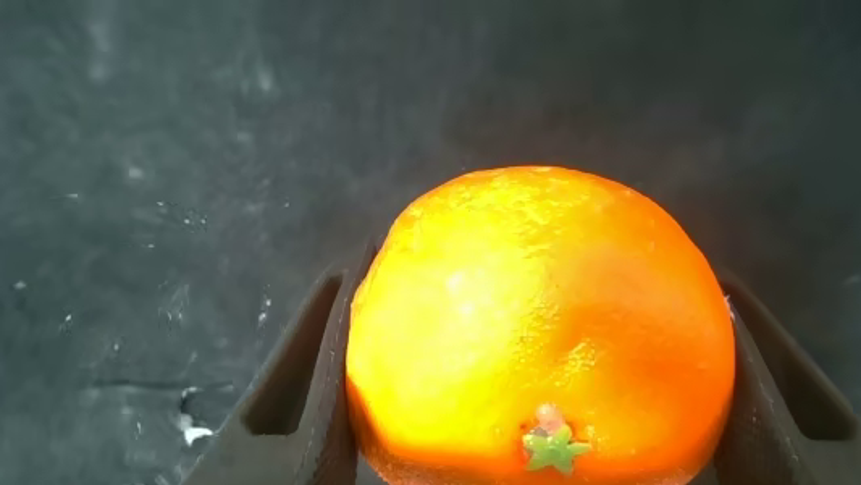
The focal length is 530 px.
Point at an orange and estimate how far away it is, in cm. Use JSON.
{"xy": [543, 340], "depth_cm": 8.1}
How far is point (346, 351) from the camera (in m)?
0.099
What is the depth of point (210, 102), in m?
0.150
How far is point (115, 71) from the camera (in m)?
0.147
